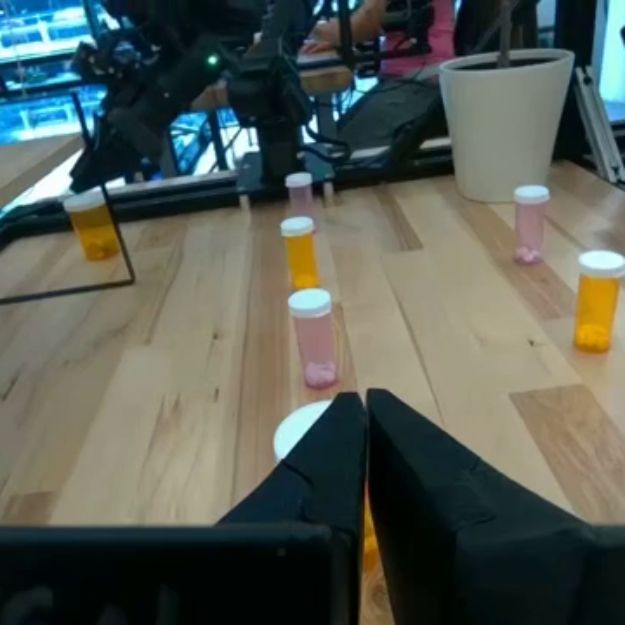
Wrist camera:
the on-screen vertical direction for getting the white pot at [504, 103] to the white cap at [601, 263] is down
versus the white cap at [601, 263], the white pot at [504, 103] in camera depth: farther
Answer: to be horizontally centred in the photo, the white cap at [601, 263] moves left.
to get centred horizontally in the frame, the white pot at [504, 103] needs to go left.
